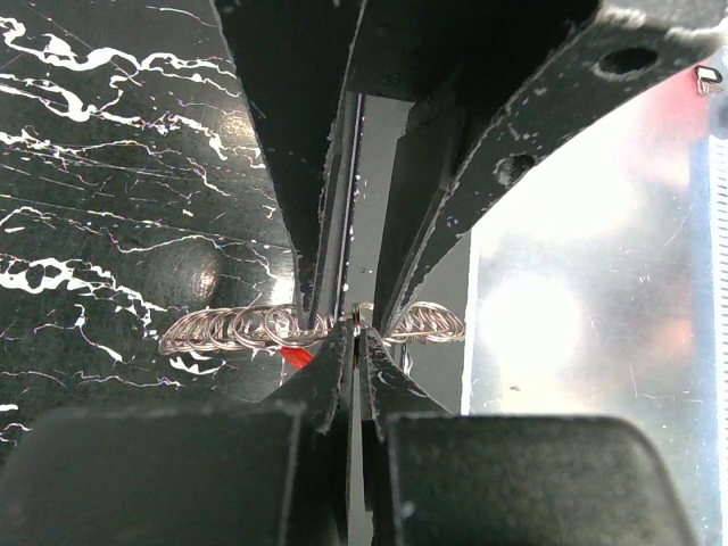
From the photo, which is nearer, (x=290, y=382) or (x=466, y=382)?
(x=290, y=382)

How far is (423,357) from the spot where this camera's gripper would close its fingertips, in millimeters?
253

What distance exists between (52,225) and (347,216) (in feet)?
0.728

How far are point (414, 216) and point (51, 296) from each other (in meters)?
0.301

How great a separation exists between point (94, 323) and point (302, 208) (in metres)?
0.280

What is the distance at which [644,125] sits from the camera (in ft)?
1.734

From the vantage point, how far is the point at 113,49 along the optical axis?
342mm

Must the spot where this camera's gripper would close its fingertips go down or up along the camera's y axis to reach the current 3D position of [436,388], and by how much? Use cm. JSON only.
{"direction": "down", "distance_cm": 7.9}

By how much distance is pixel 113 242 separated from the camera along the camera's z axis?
325mm

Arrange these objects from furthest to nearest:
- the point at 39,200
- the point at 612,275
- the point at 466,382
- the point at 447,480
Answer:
the point at 612,275
the point at 466,382
the point at 39,200
the point at 447,480

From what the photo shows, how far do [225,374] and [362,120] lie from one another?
25.2cm

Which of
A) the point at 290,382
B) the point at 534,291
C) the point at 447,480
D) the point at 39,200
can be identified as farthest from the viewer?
the point at 534,291

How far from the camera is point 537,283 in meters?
0.445

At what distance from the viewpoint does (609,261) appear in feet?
1.582

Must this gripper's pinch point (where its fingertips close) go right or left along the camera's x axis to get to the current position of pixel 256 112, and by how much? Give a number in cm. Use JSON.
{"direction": "left", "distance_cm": 1.8}

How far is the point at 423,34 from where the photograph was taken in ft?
0.313

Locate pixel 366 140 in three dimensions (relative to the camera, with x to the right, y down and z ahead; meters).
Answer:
(0.001, -0.124, 0.403)

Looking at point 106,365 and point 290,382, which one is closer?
point 290,382

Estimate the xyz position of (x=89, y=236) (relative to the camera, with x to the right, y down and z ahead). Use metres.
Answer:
(-0.201, -0.030, 0.320)

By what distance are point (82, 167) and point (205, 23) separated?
158mm

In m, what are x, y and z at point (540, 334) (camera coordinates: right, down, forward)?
(0.174, 0.057, 0.438)

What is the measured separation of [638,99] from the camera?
531 millimetres

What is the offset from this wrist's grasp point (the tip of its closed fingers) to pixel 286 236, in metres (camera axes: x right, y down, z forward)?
(-0.064, -0.053, 0.219)

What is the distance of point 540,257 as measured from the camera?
45.2 centimetres

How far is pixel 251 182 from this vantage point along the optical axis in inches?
14.35

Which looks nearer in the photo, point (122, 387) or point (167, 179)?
point (122, 387)

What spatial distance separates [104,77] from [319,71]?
0.350m
